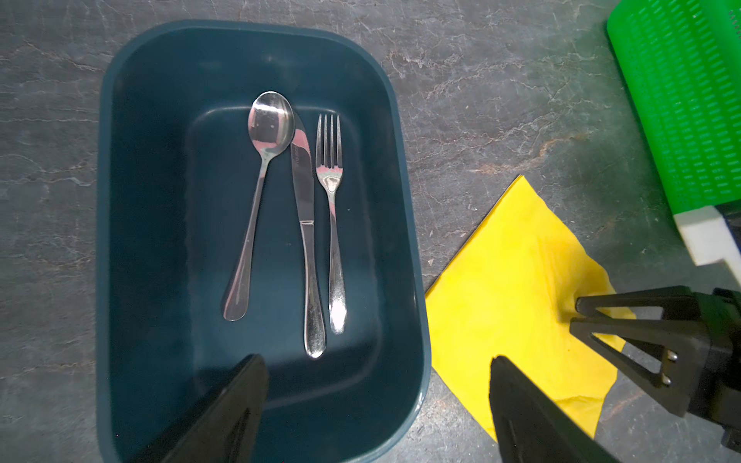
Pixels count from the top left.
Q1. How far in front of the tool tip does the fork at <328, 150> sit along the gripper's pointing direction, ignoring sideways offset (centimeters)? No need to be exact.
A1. 17 centimeters

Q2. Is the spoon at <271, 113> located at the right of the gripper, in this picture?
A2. no

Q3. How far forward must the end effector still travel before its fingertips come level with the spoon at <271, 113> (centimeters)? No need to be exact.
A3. 17 centimeters

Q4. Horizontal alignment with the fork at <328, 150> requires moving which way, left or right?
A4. left

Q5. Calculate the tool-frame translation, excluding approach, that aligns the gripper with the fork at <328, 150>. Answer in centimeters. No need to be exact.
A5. 4 centimeters left, 4 centimeters up

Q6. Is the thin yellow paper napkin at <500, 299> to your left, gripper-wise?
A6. no

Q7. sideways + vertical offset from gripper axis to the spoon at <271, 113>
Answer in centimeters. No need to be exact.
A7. 8 centimeters left, 7 centimeters up

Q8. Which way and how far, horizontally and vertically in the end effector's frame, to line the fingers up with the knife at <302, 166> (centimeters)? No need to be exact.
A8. 6 centimeters left, 3 centimeters up

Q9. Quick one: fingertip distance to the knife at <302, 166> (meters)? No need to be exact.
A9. 0.17 meters

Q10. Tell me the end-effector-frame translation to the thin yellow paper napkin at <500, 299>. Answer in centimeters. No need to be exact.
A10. 12 centimeters right, 8 centimeters down, 13 centimeters forward

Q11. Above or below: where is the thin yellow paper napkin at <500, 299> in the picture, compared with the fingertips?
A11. above

